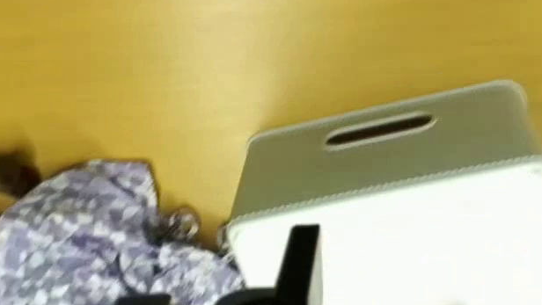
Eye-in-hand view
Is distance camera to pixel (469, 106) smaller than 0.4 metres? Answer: No.
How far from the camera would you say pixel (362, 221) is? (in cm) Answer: 51.1 centimetres.
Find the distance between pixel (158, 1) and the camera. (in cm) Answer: 63.0 centimetres.
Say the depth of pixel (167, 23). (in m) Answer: 0.637 metres.
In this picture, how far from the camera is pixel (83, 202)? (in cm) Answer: 65.6 centimetres.
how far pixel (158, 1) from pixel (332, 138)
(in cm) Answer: 20.3 centimetres.
